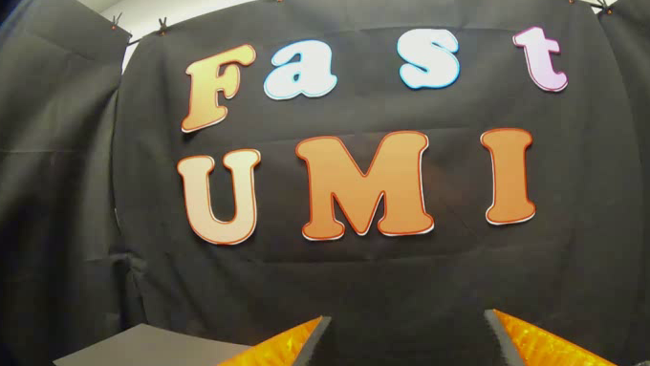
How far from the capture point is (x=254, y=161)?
96.3 centimetres

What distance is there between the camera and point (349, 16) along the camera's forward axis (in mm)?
995

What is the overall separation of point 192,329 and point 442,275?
3.070 feet

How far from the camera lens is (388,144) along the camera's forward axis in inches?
34.28

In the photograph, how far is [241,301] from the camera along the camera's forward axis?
94.6cm

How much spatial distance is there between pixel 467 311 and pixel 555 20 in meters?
1.28

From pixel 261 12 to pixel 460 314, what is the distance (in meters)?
1.43

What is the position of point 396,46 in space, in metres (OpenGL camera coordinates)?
(0.207, 0.522, -0.929)

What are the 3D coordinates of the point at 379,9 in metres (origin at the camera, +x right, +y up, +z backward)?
(0.149, 0.733, -0.975)

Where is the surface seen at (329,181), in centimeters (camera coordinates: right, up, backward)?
(1.1, 0.6, -89.6)

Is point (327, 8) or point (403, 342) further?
point (327, 8)

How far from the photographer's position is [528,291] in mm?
738

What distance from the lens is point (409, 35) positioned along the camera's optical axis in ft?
3.04

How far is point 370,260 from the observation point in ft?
2.78

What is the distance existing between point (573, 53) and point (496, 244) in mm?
868

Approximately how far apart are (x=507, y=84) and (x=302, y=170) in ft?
2.32

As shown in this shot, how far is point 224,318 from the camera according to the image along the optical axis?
0.96 m

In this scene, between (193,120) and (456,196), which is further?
(193,120)

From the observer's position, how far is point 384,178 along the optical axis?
2.822 ft

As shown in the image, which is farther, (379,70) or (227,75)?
(227,75)

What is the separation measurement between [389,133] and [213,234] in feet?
2.19
